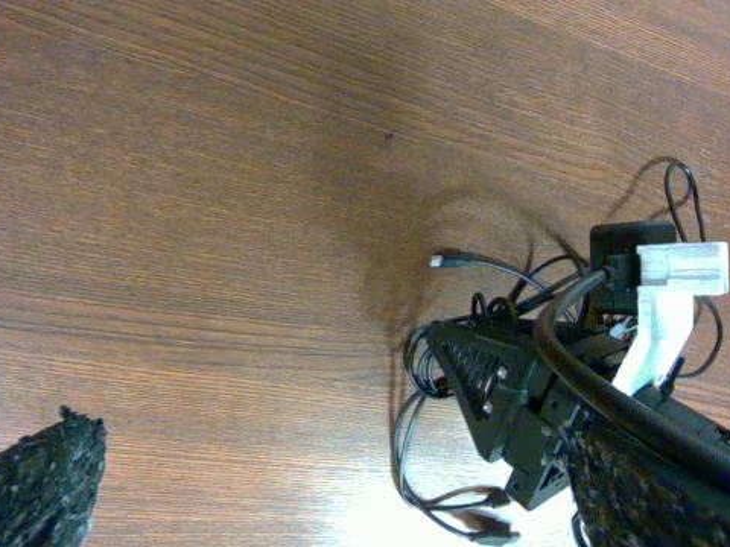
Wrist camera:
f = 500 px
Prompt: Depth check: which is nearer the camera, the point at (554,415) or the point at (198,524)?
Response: The point at (554,415)

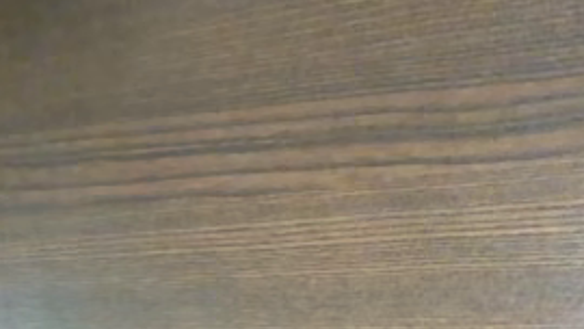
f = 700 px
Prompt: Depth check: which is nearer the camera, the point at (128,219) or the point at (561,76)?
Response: The point at (561,76)

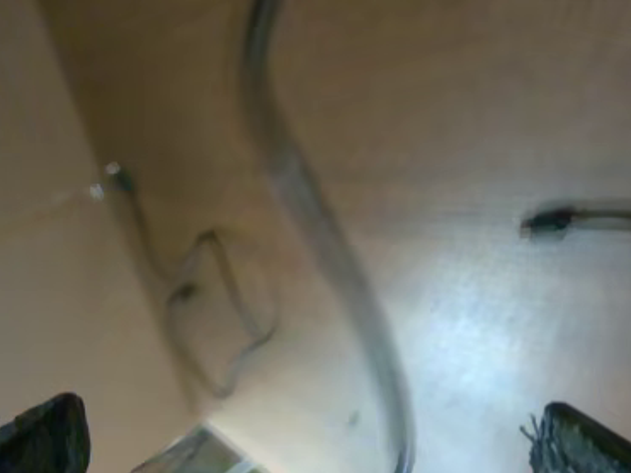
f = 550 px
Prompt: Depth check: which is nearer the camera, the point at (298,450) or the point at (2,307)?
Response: The point at (298,450)

